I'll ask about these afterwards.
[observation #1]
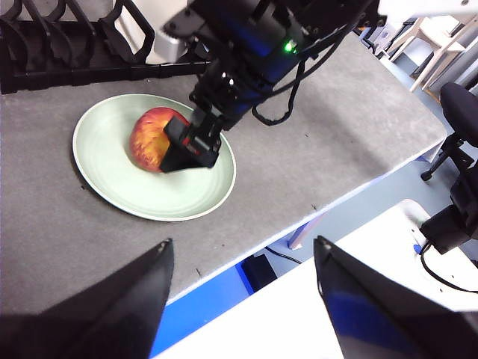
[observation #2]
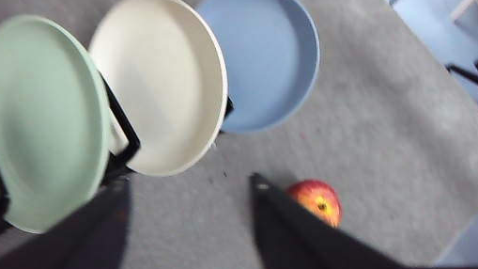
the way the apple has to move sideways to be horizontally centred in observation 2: left.
